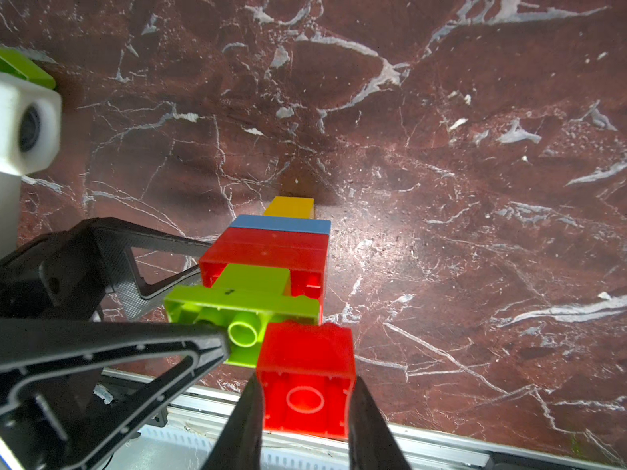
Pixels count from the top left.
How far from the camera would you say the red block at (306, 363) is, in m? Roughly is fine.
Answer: 0.09
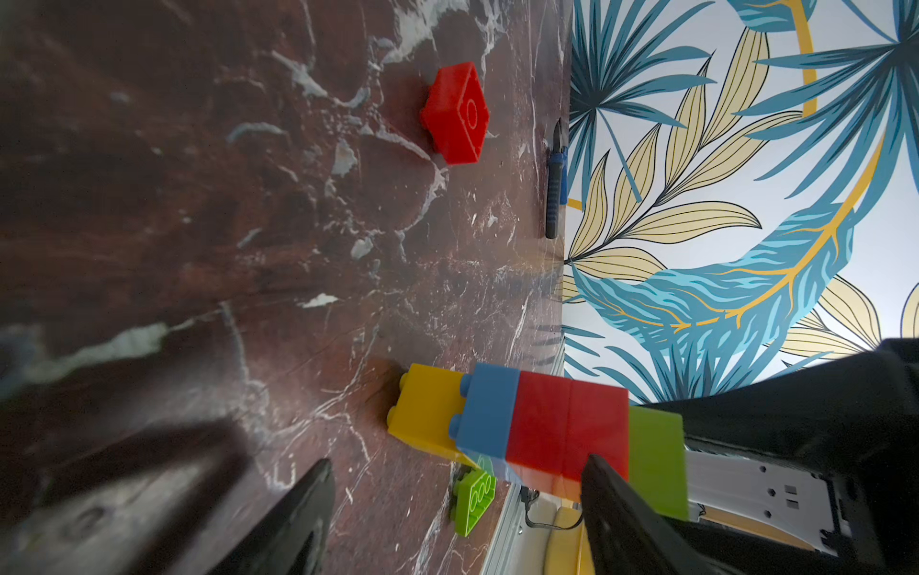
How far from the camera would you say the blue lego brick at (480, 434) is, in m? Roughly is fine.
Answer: 0.12
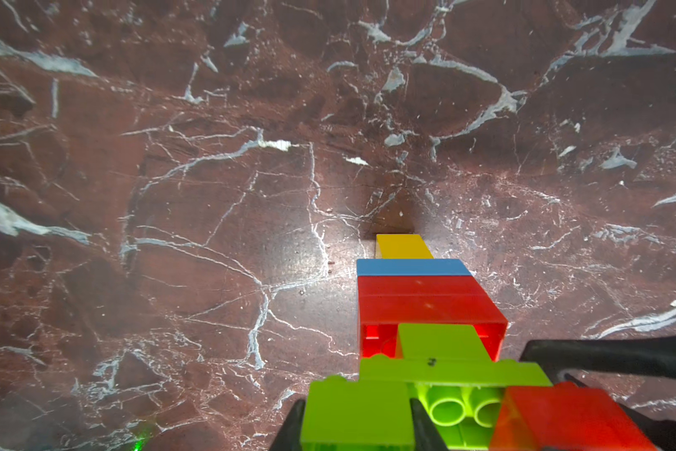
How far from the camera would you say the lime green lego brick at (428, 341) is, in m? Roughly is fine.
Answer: 0.11
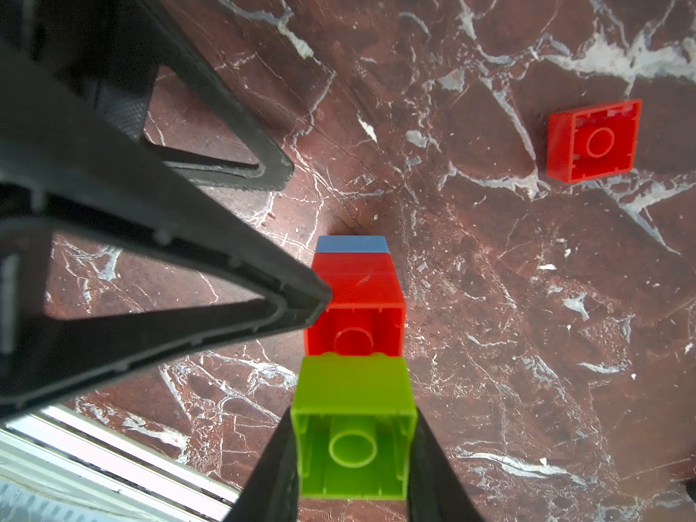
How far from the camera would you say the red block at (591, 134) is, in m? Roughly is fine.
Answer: 0.15
